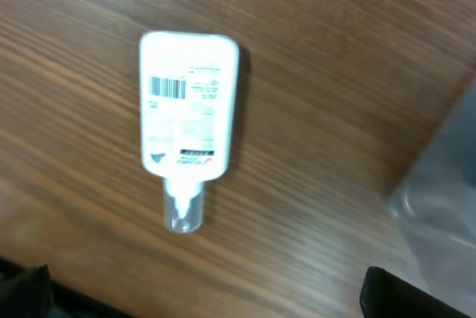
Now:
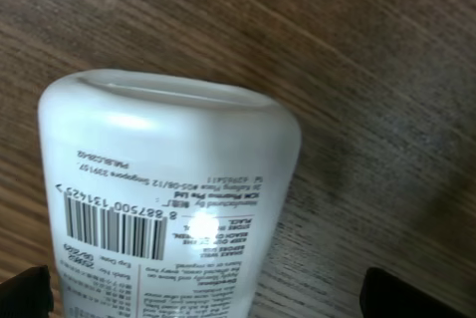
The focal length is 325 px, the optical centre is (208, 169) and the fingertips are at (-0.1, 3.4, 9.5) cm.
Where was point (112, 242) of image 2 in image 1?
[165, 92]
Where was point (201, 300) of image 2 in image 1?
[203, 124]
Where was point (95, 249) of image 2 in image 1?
[158, 97]
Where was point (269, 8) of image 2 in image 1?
[227, 3]
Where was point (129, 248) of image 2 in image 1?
[172, 94]
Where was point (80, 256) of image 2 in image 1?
[152, 104]
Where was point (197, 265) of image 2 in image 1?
[200, 103]
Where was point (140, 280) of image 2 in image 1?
[177, 111]
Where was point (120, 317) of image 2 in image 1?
[169, 135]
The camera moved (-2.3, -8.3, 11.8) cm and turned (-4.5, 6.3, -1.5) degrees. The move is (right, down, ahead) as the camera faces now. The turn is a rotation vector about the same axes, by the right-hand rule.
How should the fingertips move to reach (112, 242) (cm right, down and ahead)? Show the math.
In image 1: (165, 92)
Lens distortion: small
With the camera's turn undone = (165, 92) rotated by (4.5, -6.3, 1.5) degrees = (129, 61)
Disparity in y = 61 - 242 = -181 px
Pixels from centre = 61 - 169 = -108 px
Depth = (focal length * move down - pixels from centre * move ahead) / disparity = (325 * (-8.3) - (-108) * 11.8) / (-181) = (-2697.5 - (-1274.4)) / (-181) = -1423.1 / (-181) = 7.9 cm
Right of the camera = (x - centre x) * depth / focal length = (112 - 208) * 7.9 / 325 = -2.3 cm
Down from the camera = (y - centre y) * depth / focal length = (242 - 169) * 7.9 / 325 = 1.8 cm
Offset = (right, down, depth) - fingertips = (-2.3, 1.8, 7.9) - (-0.1, 3.4, 9.5) = (-2.2, -1.6, -1.6) cm
Between the fingers? no
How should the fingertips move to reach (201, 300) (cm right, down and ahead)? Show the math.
In image 1: (203, 124)
Lens distortion: small
With the camera's turn undone = (203, 124) rotated by (4.5, -6.3, 1.5) degrees = (168, 97)
Disparity in y = 97 - 300 = -203 px
Pixels from centre = 97 - 169 = -72 px
Depth = (focal length * move down - pixels from centre * move ahead) / disparity = (325 * (-8.3) - (-72) * 11.8) / (-203) = (-2697.5 - (-849.6)) / (-203) = -1847.9 / (-203) = 9.1 cm
Right of the camera = (x - centre x) * depth / focal length = (201 - 208) * 9.1 / 325 = -0.2 cm
Down from the camera = (y - centre y) * depth / focal length = (300 - 169) * 9.1 / 325 = 3.7 cm
Offset = (right, down, depth) - fingertips = (-0.2, 3.7, 9.1) - (-0.1, 3.4, 9.5) = (-0.1, 0.3, -0.4) cm
Between the fingers? yes
